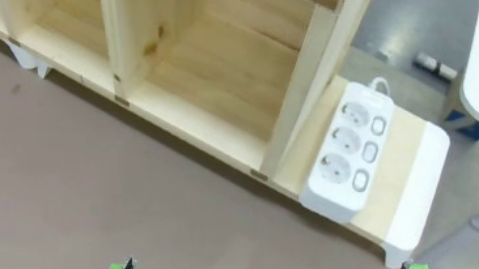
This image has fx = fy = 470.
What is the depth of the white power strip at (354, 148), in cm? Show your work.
Actual size ≈ 7.0 cm
Edge pixels: (326, 136), (380, 159)
Apparent size = √((380 − 326)² + (159 − 136)²) = 59 px
Distance = focal length × actual size / apparent size = 470 × 7.0 / 59 = 55.8 cm
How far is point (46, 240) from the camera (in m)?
0.524
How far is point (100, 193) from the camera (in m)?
0.566
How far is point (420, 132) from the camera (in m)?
0.620
